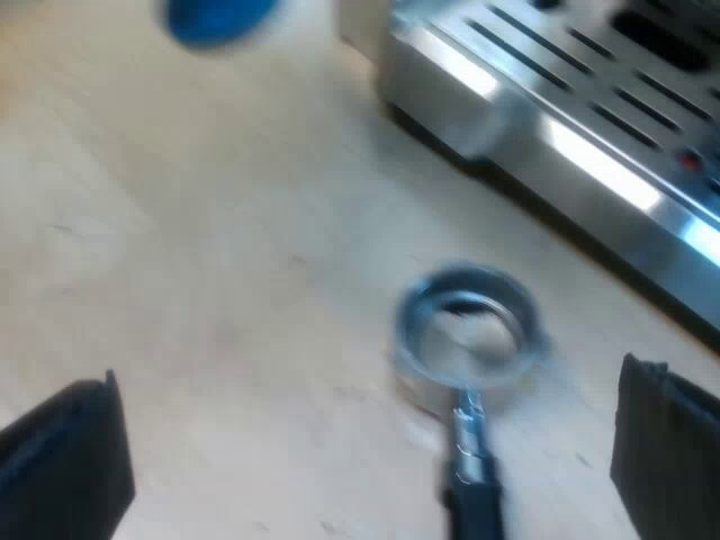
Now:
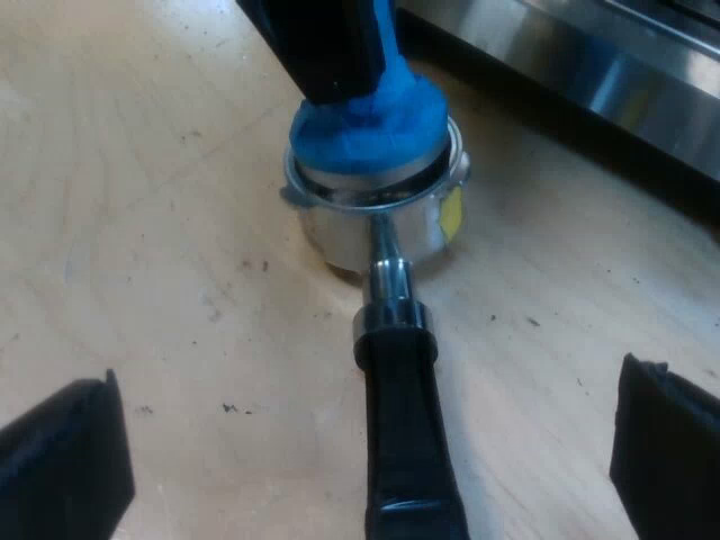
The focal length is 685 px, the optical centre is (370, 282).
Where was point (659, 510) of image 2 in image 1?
on the gripper
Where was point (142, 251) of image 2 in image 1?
[252, 374]
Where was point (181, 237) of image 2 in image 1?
[284, 362]
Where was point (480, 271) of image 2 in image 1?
[539, 408]
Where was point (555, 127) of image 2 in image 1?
[606, 262]
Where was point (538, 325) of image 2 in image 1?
[587, 464]
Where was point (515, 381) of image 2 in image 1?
[568, 517]
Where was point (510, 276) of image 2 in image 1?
[564, 414]
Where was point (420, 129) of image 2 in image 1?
moved
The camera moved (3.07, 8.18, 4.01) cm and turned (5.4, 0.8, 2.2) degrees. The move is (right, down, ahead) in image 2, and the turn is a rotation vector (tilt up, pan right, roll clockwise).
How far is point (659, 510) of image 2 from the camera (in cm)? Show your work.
Match in image 1: it moves with the camera, so can't triangulate
Depth ~ 9.7 cm
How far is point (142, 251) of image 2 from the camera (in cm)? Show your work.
Match in image 1: (252, 374)
Lens distortion: small
Corrected for the turn = (252, 374) rotated by (-5.4, -0.8, -2.2) degrees = (245, 446)
Shift in y = 446 - 251 = 195 px
Pixels from centre = 446 - 282 = 164 px
Depth = (focal length * move down - pixels from centre * move ahead) / shift = (685 * 8.18 - 164 * 4.01) / 195 = (5603.3 - 657.64) / 195 = 4945.66 / 195 = 25.4 cm
